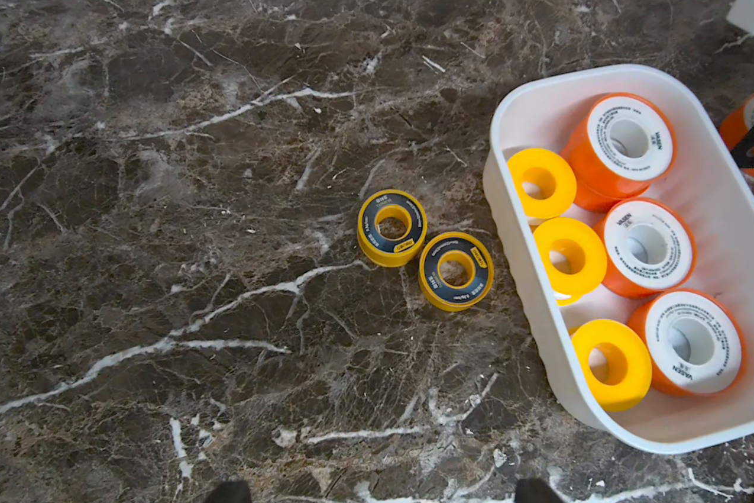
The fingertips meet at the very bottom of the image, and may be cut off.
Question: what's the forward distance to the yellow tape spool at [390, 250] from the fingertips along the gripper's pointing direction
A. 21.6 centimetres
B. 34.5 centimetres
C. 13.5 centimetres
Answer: A. 21.6 centimetres

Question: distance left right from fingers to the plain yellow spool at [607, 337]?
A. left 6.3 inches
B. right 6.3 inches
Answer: B. right 6.3 inches

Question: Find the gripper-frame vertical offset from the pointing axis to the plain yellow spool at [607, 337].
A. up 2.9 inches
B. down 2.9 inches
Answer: B. down 2.9 inches

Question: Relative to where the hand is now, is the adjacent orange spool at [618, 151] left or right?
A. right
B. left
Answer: A. right

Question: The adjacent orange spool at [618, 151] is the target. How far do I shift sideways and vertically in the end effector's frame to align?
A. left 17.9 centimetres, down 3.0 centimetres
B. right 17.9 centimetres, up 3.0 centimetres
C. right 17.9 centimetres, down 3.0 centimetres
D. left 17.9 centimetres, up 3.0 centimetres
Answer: B. right 17.9 centimetres, up 3.0 centimetres

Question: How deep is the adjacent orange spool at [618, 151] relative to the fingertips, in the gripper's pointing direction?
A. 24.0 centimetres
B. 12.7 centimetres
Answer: A. 24.0 centimetres

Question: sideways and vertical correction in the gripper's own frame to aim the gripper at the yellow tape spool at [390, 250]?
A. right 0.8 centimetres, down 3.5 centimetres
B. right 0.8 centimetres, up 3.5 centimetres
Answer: A. right 0.8 centimetres, down 3.5 centimetres

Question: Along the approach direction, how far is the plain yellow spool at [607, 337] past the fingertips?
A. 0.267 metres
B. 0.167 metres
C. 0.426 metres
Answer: B. 0.167 metres

